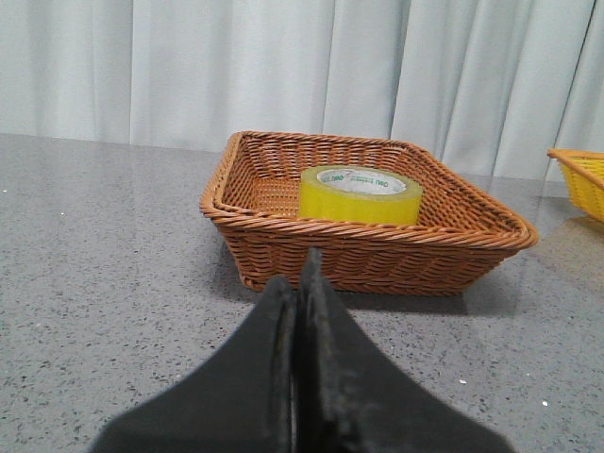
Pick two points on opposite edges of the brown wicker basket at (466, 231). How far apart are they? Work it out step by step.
Actual size ≈ 23.7 cm
Opposite edges: (201, 208), (522, 219)
Size in the image = √((522 - 201)² + (219 - 208)²) = 321 px
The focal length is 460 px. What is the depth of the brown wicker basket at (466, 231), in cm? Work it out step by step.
Distance from the camera = focal length × actual size / size in the image = 460 × 23.7 / 321 = 34.0 cm
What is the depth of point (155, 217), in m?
0.469
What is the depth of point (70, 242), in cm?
39.8
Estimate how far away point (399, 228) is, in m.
0.308
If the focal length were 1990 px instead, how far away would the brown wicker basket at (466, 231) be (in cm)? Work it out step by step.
Distance from the camera = focal length × actual size / size in the image = 1990 × 23.7 / 321 = 146.9 cm
